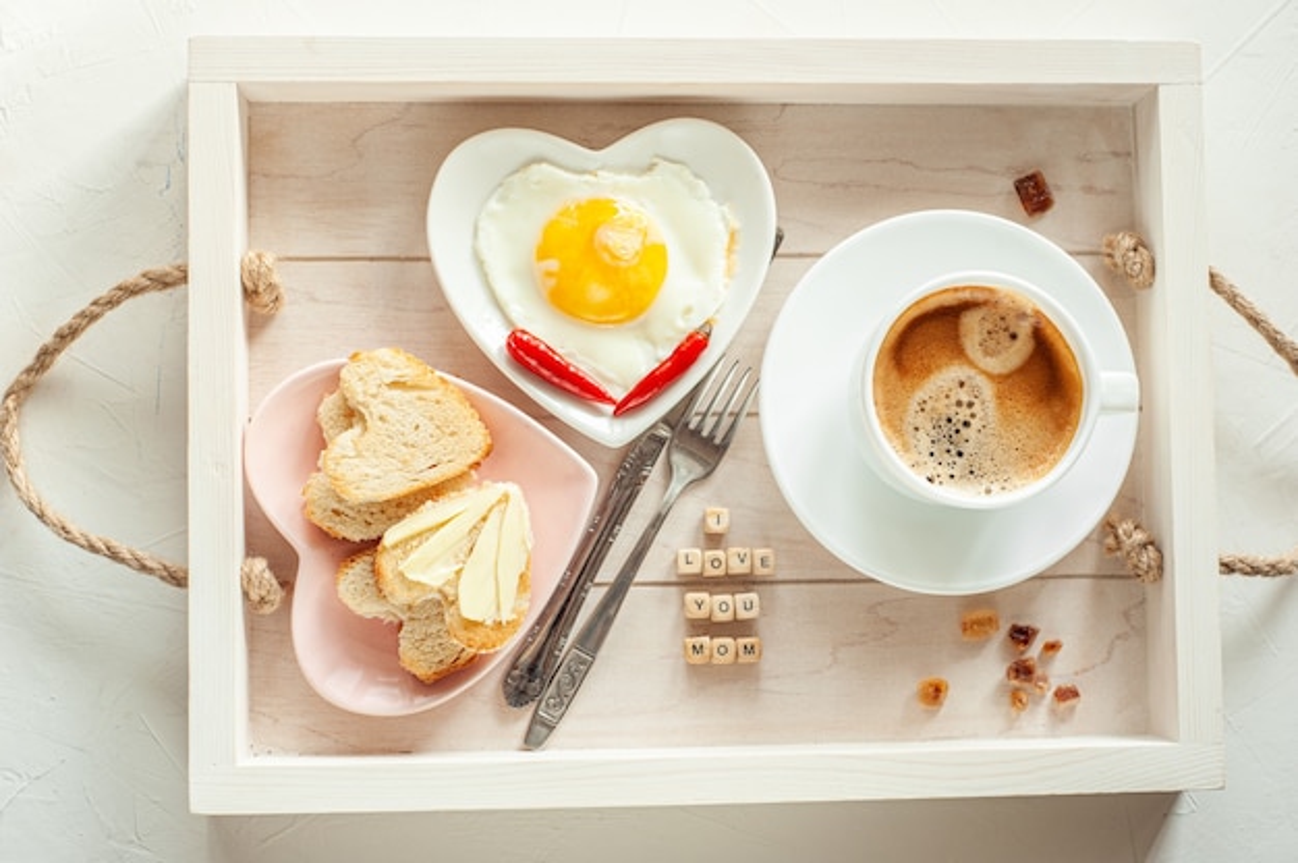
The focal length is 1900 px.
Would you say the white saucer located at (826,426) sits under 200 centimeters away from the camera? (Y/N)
Y.
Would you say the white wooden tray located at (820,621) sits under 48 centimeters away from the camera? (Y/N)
N.
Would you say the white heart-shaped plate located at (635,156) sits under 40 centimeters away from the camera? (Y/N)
N.
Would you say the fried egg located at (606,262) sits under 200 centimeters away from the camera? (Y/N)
Y.
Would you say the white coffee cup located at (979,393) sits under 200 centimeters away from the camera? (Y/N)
Y.
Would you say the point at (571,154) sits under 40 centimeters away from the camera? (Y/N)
N.
